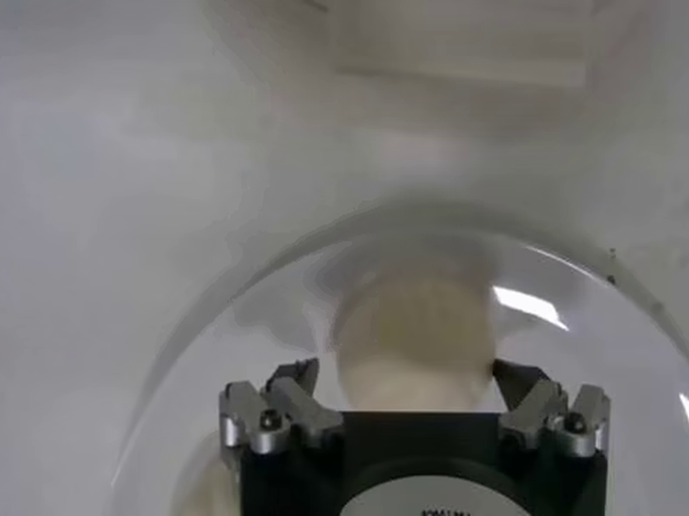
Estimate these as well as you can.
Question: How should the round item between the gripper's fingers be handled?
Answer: Close the fingers gently around its sides so it isn't squashed, in case it is soft.

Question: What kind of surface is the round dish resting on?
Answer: A plain, pale whitish-grey surface

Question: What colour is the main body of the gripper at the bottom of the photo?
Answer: Black

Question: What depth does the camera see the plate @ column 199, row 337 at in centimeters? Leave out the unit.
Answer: 23.4

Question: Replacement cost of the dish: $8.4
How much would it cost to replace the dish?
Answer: $8.4

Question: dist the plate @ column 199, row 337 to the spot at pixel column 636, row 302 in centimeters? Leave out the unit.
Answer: 24.3

